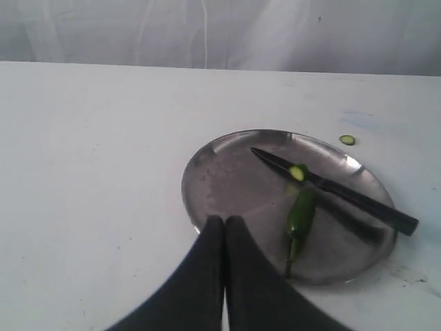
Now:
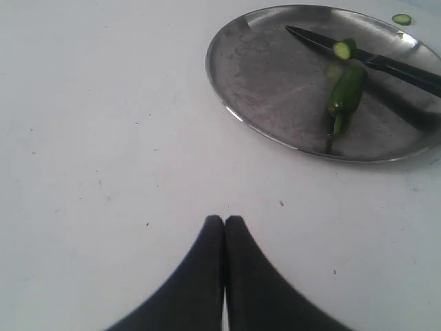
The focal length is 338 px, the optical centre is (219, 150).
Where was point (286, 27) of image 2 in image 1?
[251, 148]
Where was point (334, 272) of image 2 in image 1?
out of view
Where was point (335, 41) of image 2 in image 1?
[291, 165]
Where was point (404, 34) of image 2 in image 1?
[349, 157]
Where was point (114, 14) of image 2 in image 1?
[101, 137]
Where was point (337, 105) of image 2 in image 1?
[293, 229]
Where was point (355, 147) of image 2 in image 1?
[311, 268]
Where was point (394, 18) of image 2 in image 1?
[341, 139]
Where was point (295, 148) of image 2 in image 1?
hidden
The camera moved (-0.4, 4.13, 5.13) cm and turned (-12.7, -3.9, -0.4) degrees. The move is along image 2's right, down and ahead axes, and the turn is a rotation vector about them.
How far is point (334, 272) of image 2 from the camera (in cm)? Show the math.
In image 1: out of view, so can't triangulate
Estimated depth ~ 20.5 cm
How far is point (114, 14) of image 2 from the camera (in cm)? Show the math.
In image 1: (101, 137)
Lens distortion: small
Without the rotation = (101, 137) rotated by (12.7, 3.9, 0.4) degrees = (123, 60)
Disparity in y = 60 - 14 = 46 px
Pixels from centre = 60 - 150 = -90 px
Depth = (focal length * move down - pixels from centre * move ahead) / disparity = (338 * 4.13 - (-90) * 5.13) / 46 = (1395.94 - (-461.7)) / 46 = 1857.64 / 46 = 40.4 cm
